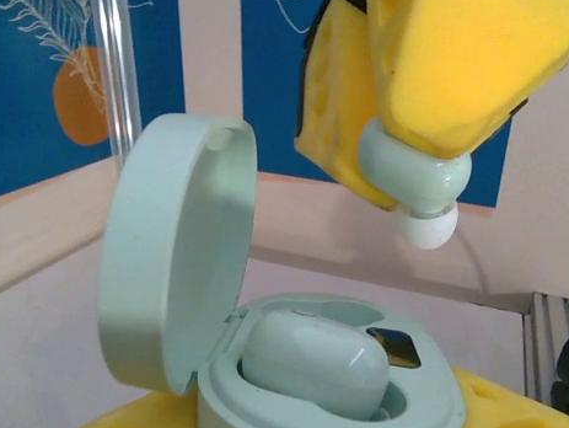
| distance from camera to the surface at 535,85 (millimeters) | 78 |
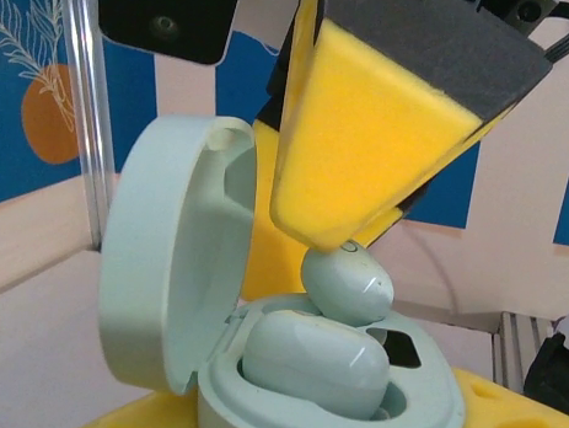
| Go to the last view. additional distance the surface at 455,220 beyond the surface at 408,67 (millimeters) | 623 |
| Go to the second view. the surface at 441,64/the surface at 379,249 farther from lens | surface at 379,249 |
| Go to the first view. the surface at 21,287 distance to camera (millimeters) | 724 |
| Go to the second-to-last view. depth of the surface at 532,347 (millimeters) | 589 |
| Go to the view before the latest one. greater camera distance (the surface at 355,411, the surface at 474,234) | surface at 474,234 |
